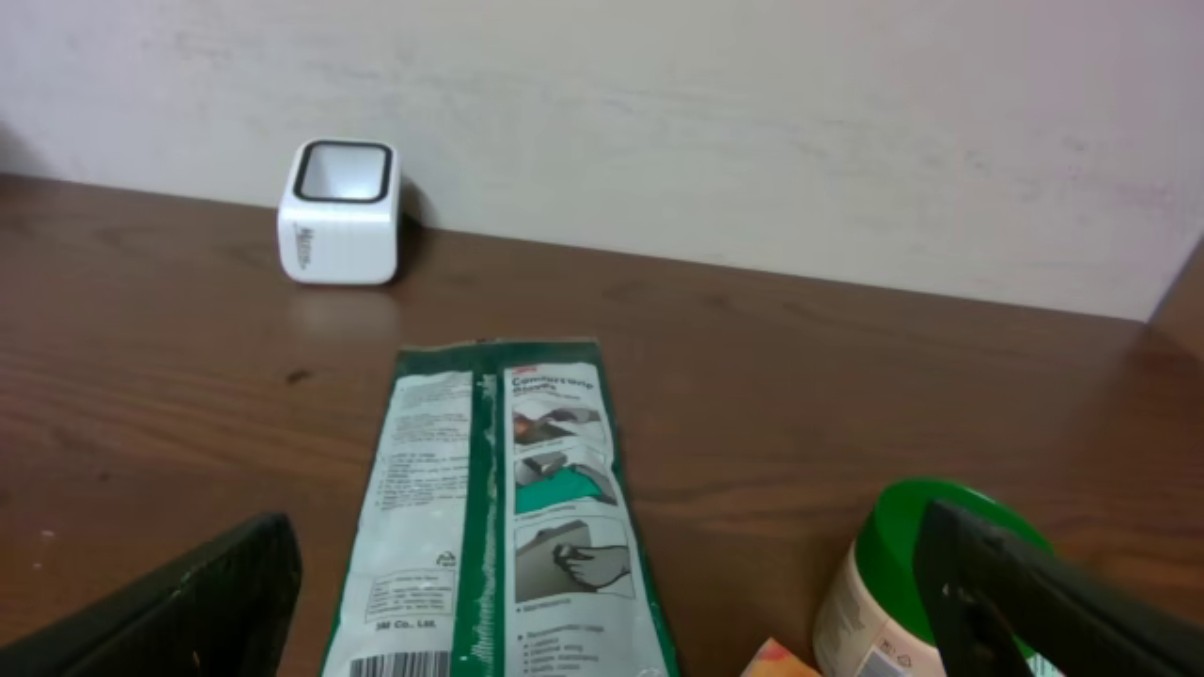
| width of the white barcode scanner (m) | 0.089 |
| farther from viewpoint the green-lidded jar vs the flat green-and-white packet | flat green-and-white packet |
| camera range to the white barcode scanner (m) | 0.473 |
